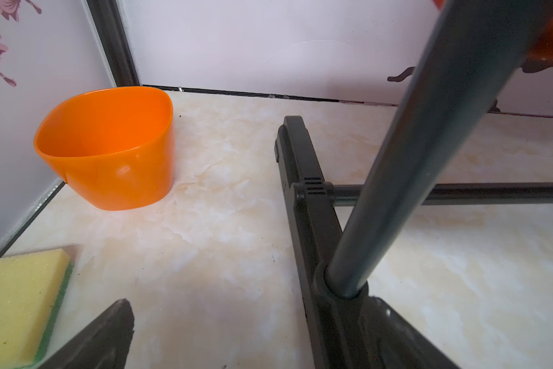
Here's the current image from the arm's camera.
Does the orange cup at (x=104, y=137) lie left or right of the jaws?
left

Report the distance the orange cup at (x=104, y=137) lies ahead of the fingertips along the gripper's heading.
0.202m

